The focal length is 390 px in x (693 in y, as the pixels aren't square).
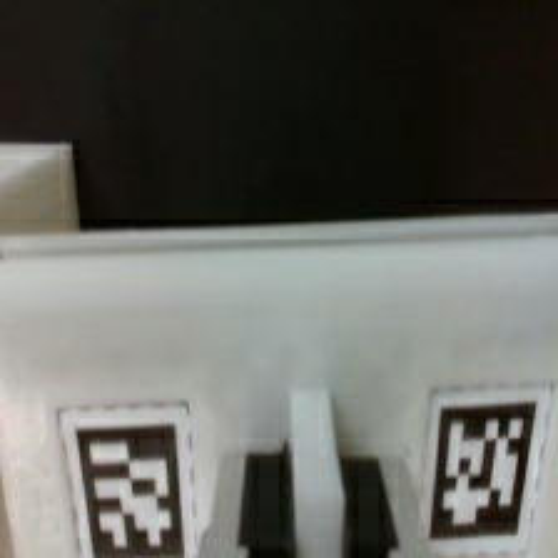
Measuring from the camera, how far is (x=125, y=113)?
133 mm

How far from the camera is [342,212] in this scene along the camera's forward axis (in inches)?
5.42

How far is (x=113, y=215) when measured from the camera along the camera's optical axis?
0.14 metres

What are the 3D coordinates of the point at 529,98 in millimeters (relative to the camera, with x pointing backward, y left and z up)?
(-130, -81, 33)

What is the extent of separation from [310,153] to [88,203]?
0.08 meters

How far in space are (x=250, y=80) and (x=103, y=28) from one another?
4.8 centimetres

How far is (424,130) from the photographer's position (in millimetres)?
132

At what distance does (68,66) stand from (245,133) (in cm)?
5.9

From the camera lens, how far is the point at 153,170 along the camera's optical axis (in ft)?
0.45

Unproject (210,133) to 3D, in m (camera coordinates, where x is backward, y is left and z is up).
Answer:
(-0.134, 0.025, 0.027)

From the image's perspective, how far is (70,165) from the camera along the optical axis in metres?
0.14

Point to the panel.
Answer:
(300, 312)

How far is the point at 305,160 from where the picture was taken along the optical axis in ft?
0.44

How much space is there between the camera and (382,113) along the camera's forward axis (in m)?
0.13

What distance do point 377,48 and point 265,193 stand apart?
46 millimetres
